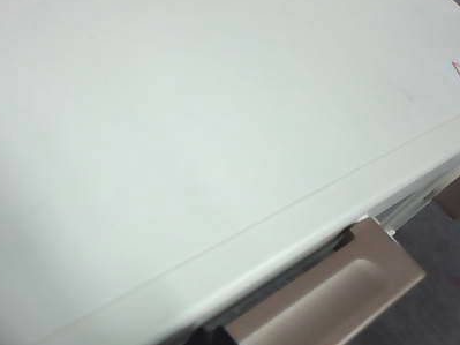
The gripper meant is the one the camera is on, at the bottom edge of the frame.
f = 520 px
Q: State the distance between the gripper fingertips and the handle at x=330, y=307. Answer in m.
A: 0.042 m
